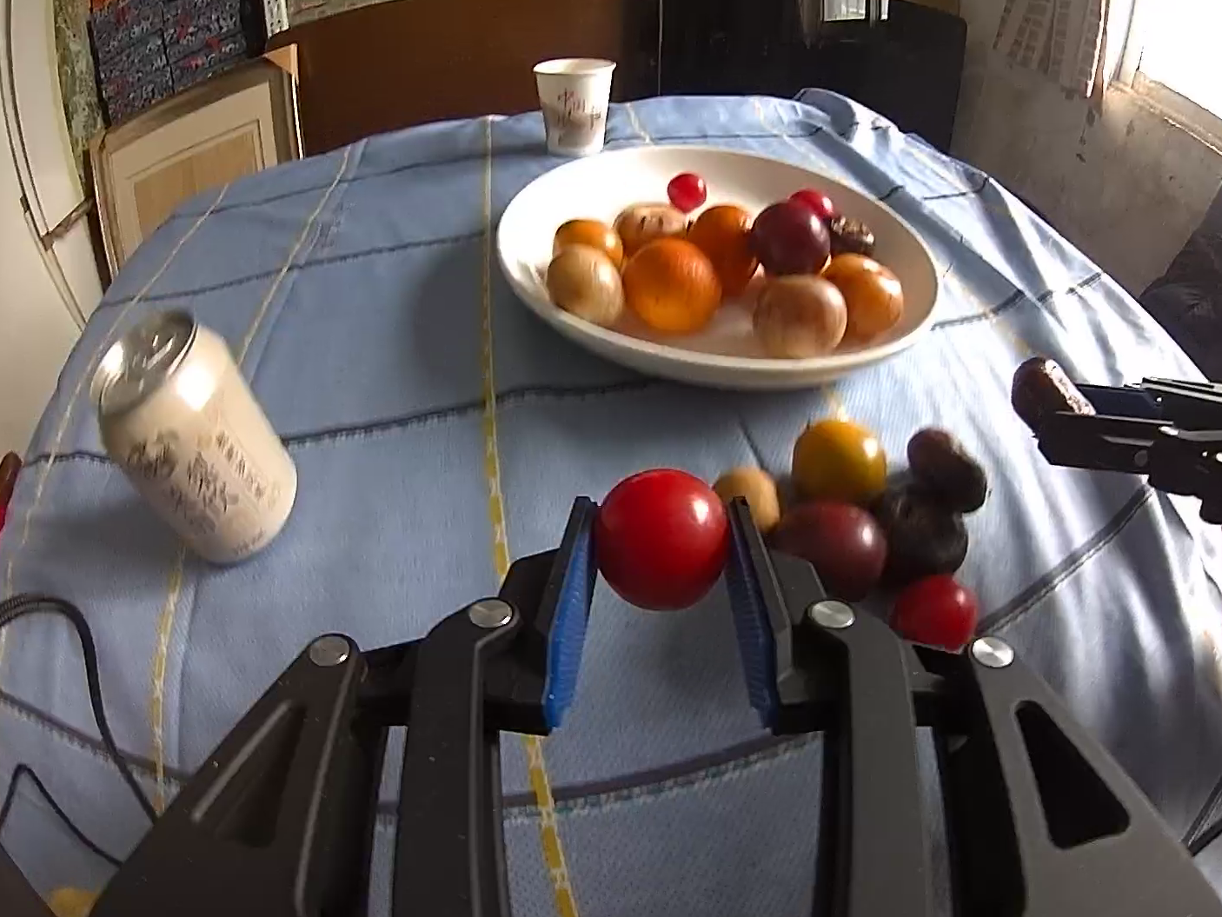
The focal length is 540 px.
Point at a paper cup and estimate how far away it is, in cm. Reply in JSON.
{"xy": [572, 86], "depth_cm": 40.3}
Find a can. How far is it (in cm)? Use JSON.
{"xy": [220, 486], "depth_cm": 13.8}
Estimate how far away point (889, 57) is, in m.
1.18
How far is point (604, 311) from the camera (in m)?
0.23
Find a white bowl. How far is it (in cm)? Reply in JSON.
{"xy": [606, 184], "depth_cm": 35.4}
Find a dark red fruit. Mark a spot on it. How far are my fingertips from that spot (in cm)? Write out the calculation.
Where the fingertips would meet: at (658, 521), depth ≈ 13.1 cm
Dark red fruit: at (659, 529), depth ≈ 10.3 cm
Ahead = object depth − fingertip depth = 10.3 − 13.1 = -2.8 cm
Right of the fingertips ≈ 0.0 cm
Down from the fingertips ≈ -0.6 cm
Straight-line distance = √(ahead² + right² + down²) = √((-2.8)² + 0.0² + (-0.6)²) = 2.9 cm
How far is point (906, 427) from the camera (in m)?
0.24
